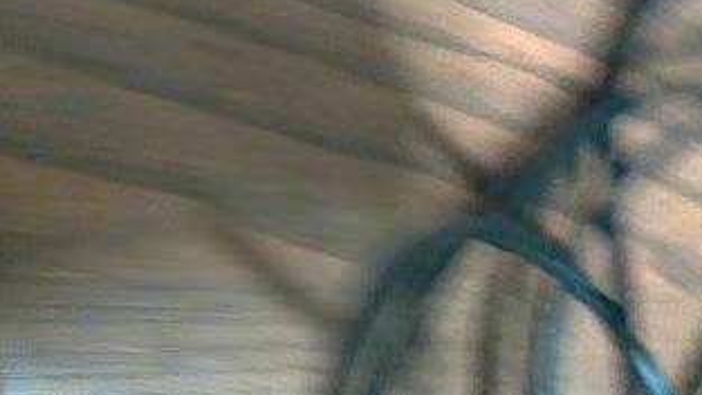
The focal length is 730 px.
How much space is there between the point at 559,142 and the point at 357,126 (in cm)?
5.1

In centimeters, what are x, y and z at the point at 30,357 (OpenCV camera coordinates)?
(-5.1, 2.5, 11.1)

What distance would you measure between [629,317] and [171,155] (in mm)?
116

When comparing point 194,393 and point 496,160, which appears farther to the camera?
point 496,160

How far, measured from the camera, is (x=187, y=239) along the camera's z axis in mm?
123

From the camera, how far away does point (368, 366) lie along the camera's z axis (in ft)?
0.462

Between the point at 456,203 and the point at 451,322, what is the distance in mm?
25

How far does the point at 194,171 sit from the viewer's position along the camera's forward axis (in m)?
0.124

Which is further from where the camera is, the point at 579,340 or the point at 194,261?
the point at 579,340

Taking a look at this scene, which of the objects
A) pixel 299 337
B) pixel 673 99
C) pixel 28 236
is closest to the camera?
pixel 28 236

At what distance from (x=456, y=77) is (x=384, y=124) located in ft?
0.063

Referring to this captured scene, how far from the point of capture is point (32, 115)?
4.38 inches

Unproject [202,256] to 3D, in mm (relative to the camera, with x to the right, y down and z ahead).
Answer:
(-26, 10, 124)

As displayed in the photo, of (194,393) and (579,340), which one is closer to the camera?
(194,393)

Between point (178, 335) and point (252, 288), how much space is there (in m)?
0.015

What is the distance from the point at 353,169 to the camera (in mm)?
138

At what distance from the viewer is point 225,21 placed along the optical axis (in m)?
0.126

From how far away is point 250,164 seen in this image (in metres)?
0.129

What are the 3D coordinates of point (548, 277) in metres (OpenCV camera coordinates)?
(0.044, 0.018, 0.163)

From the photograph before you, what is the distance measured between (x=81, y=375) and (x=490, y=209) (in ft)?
0.285

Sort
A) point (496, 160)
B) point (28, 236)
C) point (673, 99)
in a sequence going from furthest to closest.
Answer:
point (673, 99)
point (496, 160)
point (28, 236)

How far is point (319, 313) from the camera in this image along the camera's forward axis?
0.135 m

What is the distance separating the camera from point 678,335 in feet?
0.604
